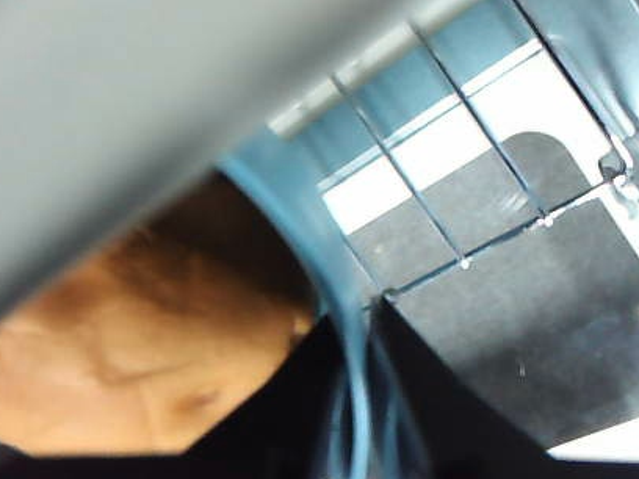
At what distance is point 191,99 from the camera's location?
8.4 centimetres

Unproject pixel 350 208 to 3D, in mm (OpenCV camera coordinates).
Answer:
(10, -10, 237)

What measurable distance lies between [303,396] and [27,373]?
0.049 meters

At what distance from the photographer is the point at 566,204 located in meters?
0.233

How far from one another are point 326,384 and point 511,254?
0.540ft

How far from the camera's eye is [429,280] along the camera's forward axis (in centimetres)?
26.8

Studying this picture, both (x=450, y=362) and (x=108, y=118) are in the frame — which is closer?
(x=108, y=118)

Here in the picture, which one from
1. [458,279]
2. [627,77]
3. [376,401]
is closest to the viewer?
[376,401]

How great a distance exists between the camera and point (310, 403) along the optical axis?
9.4cm

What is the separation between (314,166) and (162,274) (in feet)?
0.376

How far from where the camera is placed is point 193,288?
11.9 centimetres

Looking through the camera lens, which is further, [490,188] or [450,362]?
[450,362]

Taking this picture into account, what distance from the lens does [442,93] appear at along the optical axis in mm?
201

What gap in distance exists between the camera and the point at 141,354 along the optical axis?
117 mm

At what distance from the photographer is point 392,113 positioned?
0.210 metres

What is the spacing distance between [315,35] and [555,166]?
0.169 metres

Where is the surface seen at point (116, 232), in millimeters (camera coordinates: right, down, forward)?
(-29, -1, 105)

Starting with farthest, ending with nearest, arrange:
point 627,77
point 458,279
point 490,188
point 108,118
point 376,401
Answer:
point 458,279 > point 490,188 > point 627,77 > point 376,401 > point 108,118

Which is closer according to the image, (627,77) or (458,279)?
(627,77)

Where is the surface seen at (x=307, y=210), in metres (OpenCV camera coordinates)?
(-0.002, -0.005, 0.114)

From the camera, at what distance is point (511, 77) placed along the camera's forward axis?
0.633 ft

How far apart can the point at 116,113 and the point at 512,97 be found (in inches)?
5.49

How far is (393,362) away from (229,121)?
0.043 metres
